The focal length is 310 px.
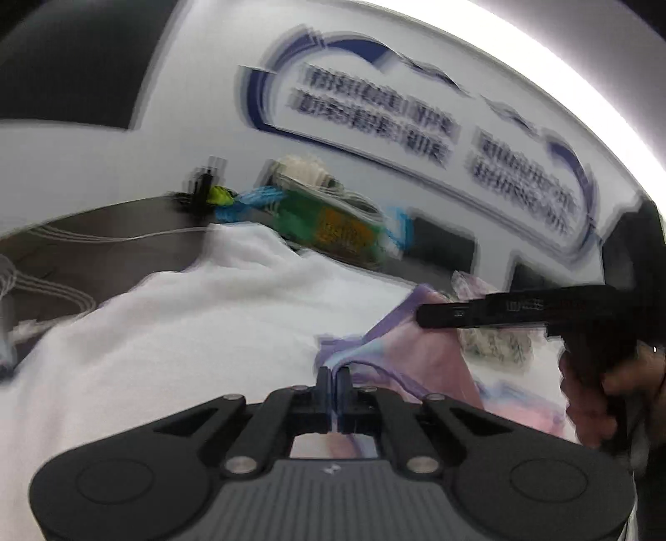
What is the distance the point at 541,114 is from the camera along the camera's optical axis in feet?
6.970

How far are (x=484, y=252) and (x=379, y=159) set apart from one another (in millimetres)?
1307

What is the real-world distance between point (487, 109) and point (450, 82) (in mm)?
421

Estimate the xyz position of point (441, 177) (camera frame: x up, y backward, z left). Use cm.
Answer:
(108.7, -245.0, -95.5)

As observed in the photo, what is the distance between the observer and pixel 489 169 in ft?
7.856

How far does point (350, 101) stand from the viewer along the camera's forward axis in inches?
87.36

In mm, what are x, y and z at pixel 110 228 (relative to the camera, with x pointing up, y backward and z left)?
(137, -455, 413)

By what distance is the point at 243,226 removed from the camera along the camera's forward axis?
1.538 feet

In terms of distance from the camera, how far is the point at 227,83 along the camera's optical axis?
6.977ft

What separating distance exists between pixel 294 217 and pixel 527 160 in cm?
279.3

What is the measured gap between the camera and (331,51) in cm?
202.8

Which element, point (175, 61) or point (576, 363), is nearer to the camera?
point (576, 363)

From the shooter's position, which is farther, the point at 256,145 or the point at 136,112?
the point at 256,145

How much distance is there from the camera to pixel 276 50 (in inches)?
79.39

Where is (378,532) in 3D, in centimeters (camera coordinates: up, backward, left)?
(-3.9, -4.1, -0.8)

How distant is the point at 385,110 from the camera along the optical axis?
224.0 centimetres

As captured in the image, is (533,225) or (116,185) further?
(533,225)

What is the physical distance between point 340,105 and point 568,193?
247.5 cm

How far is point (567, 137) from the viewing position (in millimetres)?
2180

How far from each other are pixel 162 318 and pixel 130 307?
0.122 feet

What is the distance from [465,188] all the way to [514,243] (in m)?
0.759

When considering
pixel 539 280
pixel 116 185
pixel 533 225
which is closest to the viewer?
pixel 539 280

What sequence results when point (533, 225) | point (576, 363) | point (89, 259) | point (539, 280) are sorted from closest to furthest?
1. point (576, 363)
2. point (89, 259)
3. point (539, 280)
4. point (533, 225)
